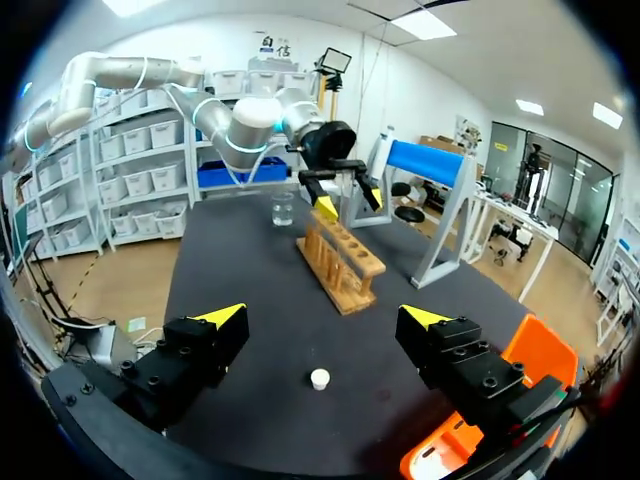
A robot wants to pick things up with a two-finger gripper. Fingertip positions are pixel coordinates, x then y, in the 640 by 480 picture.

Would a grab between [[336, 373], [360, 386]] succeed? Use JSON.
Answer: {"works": false, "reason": "misses"}

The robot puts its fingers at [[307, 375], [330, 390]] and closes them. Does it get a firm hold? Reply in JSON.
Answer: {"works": true}

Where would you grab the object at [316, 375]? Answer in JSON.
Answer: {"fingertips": [[302, 380], [336, 384]]}

